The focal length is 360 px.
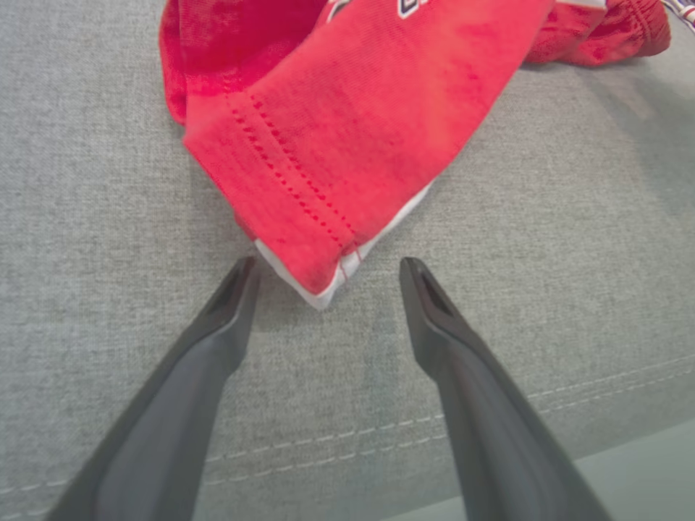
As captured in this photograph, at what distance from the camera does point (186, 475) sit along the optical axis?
0.199 ft

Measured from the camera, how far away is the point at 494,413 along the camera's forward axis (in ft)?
0.21

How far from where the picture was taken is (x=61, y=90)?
107 millimetres

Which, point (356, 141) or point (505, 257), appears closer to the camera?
point (356, 141)

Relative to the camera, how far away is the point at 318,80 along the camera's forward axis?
0.259ft

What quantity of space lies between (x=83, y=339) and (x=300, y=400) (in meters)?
0.06

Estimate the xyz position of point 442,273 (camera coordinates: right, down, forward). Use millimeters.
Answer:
(33, 4, 129)

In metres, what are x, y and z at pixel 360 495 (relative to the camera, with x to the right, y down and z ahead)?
(0.004, 0.070, 0.106)

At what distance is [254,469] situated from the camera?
96 mm

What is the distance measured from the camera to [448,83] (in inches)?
4.02

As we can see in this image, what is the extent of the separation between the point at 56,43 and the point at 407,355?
0.550ft

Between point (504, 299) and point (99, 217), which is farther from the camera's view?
point (504, 299)

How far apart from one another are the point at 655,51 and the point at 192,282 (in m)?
0.29

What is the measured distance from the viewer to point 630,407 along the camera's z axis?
146 mm

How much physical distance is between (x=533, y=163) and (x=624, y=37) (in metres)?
0.12

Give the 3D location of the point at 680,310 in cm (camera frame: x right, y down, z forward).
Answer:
(14.6, 2.2, 16.4)

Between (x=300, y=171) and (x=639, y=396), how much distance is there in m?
0.16

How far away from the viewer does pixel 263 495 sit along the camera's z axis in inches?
3.81

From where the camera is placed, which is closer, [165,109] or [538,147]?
[165,109]

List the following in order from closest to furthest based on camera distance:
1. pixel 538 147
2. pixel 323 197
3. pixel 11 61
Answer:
pixel 323 197 < pixel 11 61 < pixel 538 147

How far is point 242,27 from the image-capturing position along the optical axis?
10.3cm

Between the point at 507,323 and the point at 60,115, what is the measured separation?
0.17 metres

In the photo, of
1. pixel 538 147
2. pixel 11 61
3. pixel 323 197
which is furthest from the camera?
pixel 538 147
